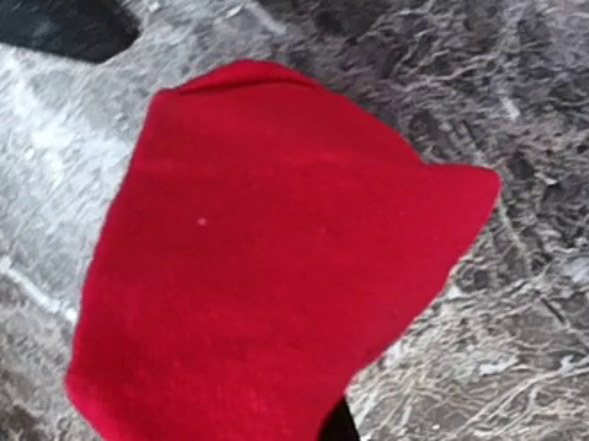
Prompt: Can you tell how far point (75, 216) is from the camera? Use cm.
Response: About 21.9 centimetres from the camera.

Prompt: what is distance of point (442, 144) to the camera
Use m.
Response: The depth is 0.211 metres.

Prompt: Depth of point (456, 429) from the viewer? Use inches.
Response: The camera is 9.3 inches from point (456, 429).

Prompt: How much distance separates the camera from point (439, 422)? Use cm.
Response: The depth is 23.5 centimetres.

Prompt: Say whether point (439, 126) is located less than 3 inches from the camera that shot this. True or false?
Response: false

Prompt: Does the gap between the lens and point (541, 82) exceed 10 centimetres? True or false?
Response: true

